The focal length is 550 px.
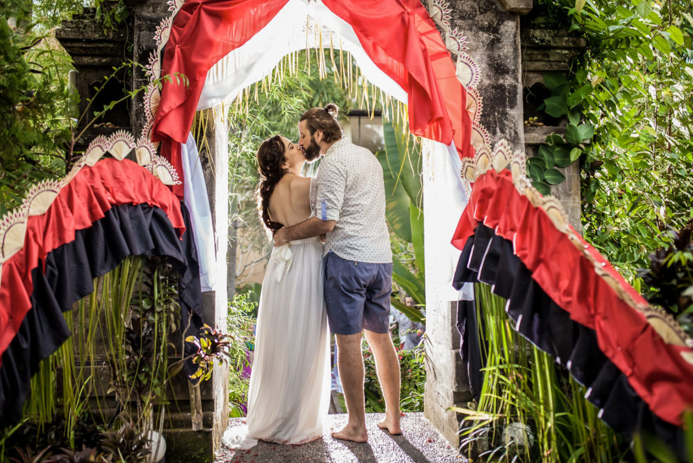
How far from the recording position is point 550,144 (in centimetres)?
318

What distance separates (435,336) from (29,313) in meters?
2.28

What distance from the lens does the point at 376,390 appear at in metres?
5.57

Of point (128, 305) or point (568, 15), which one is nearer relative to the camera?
point (128, 305)

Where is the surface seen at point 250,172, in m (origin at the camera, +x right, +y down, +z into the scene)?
(-1.32, -0.82, 7.54)

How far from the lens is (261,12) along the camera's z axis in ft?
9.74

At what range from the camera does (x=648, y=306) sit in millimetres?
1823

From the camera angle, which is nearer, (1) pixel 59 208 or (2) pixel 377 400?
(1) pixel 59 208

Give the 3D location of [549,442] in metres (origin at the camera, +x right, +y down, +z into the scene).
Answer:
(0.87, 0.90, 2.36)

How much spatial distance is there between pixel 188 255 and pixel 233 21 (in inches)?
49.7

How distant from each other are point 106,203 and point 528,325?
1.81 metres

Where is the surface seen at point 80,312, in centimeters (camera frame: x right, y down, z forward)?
(-115, 35, 237)

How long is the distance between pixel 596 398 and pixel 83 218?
2048 millimetres

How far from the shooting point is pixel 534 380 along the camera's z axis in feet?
7.63

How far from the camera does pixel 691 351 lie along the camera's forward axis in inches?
61.1

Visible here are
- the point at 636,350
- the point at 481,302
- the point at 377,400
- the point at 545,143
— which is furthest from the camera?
the point at 377,400

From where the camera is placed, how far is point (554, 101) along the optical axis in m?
3.21

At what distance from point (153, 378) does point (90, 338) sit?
321 millimetres

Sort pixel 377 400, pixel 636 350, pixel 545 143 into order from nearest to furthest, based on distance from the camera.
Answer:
pixel 636 350 < pixel 545 143 < pixel 377 400

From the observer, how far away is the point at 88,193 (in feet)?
7.55

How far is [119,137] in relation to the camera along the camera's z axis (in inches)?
102

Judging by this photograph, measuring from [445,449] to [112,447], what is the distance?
1.74 metres

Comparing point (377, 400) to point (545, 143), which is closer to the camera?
point (545, 143)
